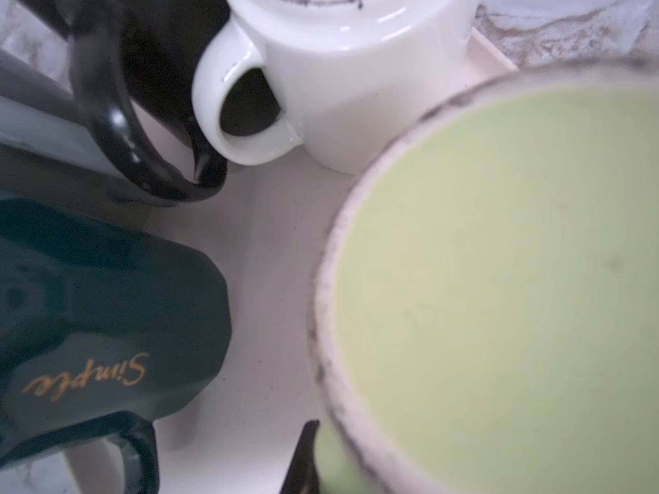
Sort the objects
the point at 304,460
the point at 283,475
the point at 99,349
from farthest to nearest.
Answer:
the point at 283,475 → the point at 99,349 → the point at 304,460

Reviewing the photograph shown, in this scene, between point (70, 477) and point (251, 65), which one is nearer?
point (251, 65)

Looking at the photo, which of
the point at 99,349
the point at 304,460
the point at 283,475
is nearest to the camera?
the point at 304,460

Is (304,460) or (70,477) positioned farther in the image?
(70,477)

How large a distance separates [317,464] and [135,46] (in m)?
0.122

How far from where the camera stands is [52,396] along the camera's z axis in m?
0.084

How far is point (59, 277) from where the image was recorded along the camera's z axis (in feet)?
0.282

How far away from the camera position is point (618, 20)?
14.7 centimetres

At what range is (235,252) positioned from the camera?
159 mm

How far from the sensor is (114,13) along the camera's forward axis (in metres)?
0.092

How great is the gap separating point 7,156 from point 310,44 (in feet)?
0.362

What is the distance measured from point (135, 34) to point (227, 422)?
5.66 inches

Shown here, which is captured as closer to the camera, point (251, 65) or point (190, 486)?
point (251, 65)

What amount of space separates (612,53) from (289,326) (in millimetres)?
195

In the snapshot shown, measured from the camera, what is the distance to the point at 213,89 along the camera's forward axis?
0.102 meters

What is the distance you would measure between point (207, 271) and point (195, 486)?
0.093m

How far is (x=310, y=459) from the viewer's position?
7.3cm

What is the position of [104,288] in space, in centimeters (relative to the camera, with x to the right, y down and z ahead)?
(-6.8, 1.2, 9.7)

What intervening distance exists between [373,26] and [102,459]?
0.670 ft

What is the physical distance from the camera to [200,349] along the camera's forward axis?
13.4 cm

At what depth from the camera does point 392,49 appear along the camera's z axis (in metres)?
0.079

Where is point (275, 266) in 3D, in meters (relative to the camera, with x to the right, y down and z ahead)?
(-0.026, 0.010, 0.154)

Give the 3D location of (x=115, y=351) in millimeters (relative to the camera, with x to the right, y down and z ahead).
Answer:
(-66, 31, 98)
